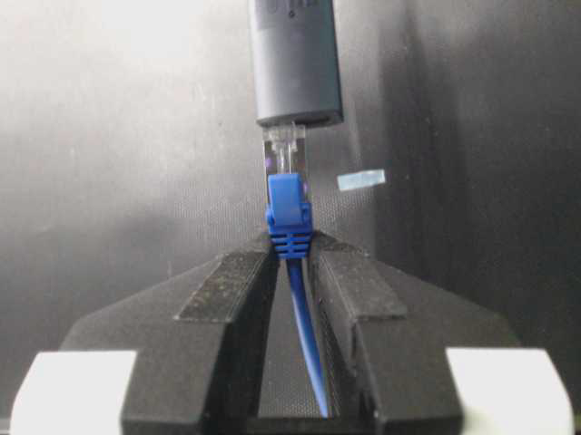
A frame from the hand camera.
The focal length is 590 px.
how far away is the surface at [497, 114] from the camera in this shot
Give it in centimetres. 21.8 centimetres
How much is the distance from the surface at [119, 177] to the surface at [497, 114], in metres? 0.152 metres
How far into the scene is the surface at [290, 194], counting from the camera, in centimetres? 14.0 centimetres
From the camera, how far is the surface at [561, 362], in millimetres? 196 millimetres
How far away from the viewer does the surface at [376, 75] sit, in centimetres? 23.1 centimetres
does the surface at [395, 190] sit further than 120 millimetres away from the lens yes
